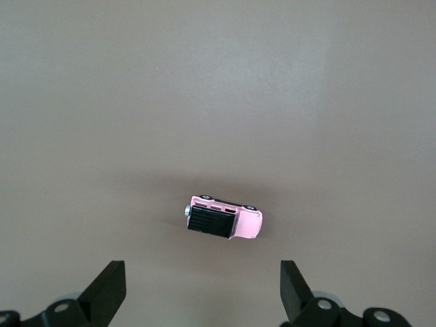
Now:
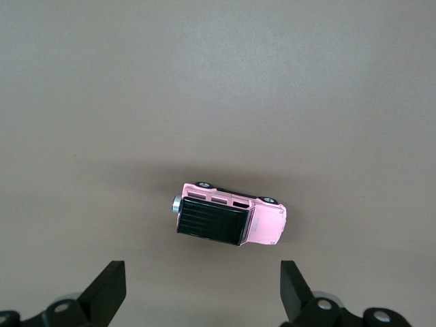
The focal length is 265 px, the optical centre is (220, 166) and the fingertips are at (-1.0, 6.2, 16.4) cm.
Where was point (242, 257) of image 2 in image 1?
[232, 246]
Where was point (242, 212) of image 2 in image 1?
[231, 216]
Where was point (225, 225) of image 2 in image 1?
[220, 224]
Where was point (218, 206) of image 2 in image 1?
[215, 212]
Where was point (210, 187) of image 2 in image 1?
[210, 198]
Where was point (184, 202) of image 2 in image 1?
[193, 209]
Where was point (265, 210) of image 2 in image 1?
[247, 215]
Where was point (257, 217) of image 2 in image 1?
[241, 219]
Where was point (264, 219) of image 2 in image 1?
[246, 220]
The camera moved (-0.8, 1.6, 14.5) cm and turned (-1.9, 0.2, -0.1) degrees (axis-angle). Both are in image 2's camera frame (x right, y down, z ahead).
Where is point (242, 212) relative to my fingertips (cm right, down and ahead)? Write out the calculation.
In image 1: (231, 216)
Lens distortion: small, but there's too little parallax to triangulate reliably
Estimated depth ≈ 27.4 cm
Right of the camera = (x - centre x) * depth / focal length = (242 - 220) * 27.4 / 265 = 2.3 cm
Down from the camera = (y - centre y) * depth / focal length = (212 - 166) * 27.4 / 265 = 4.8 cm
From the fingertips = (right, down, depth) - fingertips = (2.3, 4.8, 27.4) - (-1.0, 6.2, 16.4) = (3.3, -1.4, 11.0) cm
Between the fingers? no
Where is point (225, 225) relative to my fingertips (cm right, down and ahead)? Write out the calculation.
In image 1: (220, 224)
Lens distortion: small
With the camera's turn undone = (220, 224) rotated by (1.9, -0.2, 0.1) degrees = (219, 215)
Disparity in y = 215 - 225 = -10 px
Pixels from centre = 215 - 166 = 49 px
Depth = (focal length * move down - pixels from centre * move ahead) / disparity = (265 * 1.6 - 49 * 14.5) / (-10) = (424 - 710.5) / (-10) = -286.5 / (-10) = 28.6 cm
Right of the camera = (x - centre x) * depth / focal length = (225 - 220) * 28.6 / 265 = 0.5 cm
Down from the camera = (y - centre y) * depth / focal length = (225 - 166) * 28.6 / 265 = 6.4 cm
From the fingertips = (right, down, depth) - fingertips = (0.5, 6.4, 28.6) - (-1.0, 6.2, 16.4) = (1.5, 0.2, 12.2) cm
Between the fingers? no
